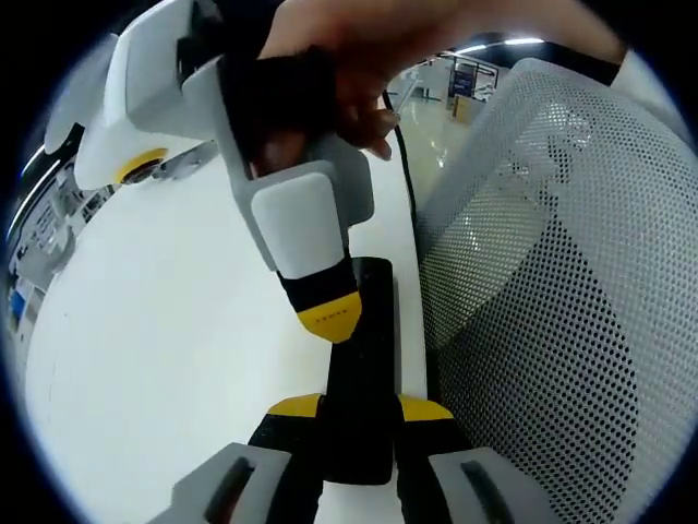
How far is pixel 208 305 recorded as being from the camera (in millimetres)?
164

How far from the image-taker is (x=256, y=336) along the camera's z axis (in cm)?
14.8

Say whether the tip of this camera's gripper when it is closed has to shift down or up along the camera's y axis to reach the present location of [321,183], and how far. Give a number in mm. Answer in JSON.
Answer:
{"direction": "up", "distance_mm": 72}

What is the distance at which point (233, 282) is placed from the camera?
17.8 centimetres

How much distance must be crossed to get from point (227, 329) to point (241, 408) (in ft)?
0.20

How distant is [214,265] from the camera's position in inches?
7.51

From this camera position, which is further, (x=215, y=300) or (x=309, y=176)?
(x=215, y=300)

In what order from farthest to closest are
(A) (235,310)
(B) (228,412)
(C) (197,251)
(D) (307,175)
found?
(C) (197,251) → (A) (235,310) → (B) (228,412) → (D) (307,175)

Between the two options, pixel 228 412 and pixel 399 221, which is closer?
pixel 228 412

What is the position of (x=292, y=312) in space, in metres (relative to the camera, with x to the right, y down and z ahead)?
(-0.048, 0.026, 0.160)

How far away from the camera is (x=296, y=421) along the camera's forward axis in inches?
2.92

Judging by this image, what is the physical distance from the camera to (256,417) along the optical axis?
0.369 feet

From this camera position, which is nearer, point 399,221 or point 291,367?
point 291,367

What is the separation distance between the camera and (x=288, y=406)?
0.08 m

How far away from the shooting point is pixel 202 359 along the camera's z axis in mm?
134

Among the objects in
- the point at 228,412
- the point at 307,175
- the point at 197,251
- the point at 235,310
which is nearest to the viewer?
the point at 307,175

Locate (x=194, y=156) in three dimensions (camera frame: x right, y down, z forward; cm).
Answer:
(-39.5, -28.6, 38.9)

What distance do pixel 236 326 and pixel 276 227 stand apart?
13.1 cm

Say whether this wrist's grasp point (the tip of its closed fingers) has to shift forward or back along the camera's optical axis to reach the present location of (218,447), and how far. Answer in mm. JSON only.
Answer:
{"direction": "back", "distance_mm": 29}

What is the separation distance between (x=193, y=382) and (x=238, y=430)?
51 millimetres

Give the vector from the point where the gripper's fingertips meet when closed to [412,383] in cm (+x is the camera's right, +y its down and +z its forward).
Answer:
(3.5, 1.6, 0.6)

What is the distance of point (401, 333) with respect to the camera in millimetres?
154

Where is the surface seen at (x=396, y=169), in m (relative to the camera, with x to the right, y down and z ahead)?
(0.052, -0.154, 0.305)

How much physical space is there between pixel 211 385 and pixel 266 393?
0.04 meters

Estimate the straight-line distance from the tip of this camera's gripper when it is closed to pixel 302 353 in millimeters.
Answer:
39

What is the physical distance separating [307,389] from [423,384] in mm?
72

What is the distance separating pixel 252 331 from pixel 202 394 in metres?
0.06
